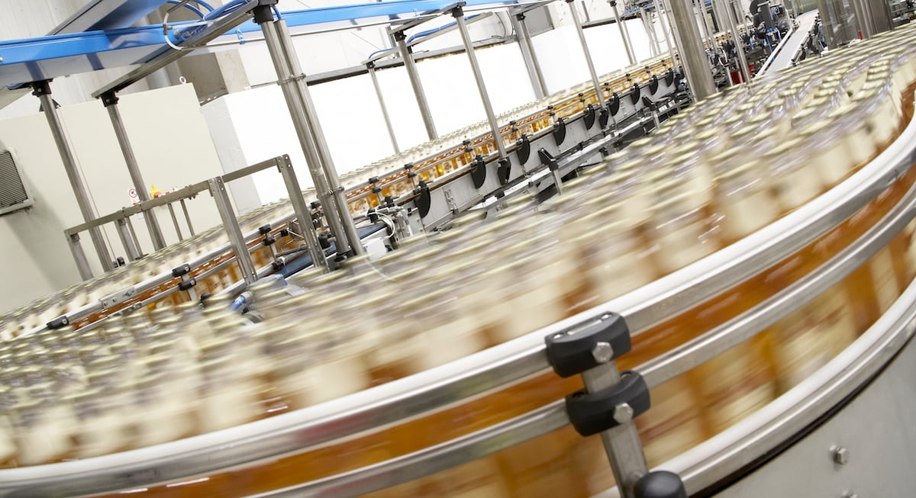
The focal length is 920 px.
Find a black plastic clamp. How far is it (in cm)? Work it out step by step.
Location: (588, 346)
Opposite edges: (549, 361), (628, 330)
Span in the image = √((628 − 549)² + (361 − 330)²) = 85 px
True span ≈ 7.0 cm
Distance = focal length × true span ÷ span in the image = 920 × 7.0 ÷ 85 = 75.8 cm
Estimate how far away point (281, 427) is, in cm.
78.0
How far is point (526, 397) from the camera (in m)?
0.799
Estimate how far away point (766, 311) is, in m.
0.823
